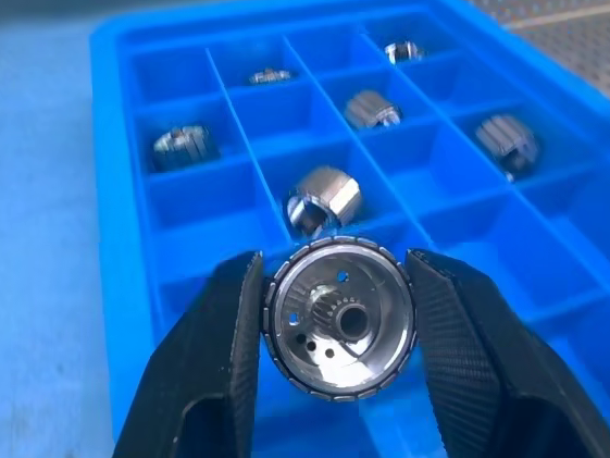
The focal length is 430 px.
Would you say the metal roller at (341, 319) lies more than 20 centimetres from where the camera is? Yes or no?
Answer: no
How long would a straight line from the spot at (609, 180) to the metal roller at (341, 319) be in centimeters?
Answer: roughly 17.0 centimetres
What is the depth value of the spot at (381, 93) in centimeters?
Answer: roughly 27.0 centimetres
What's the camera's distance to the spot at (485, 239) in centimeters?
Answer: roughly 21.4 centimetres
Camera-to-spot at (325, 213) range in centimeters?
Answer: roughly 19.6 centimetres
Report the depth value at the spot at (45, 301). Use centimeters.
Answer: roughly 19.7 centimetres
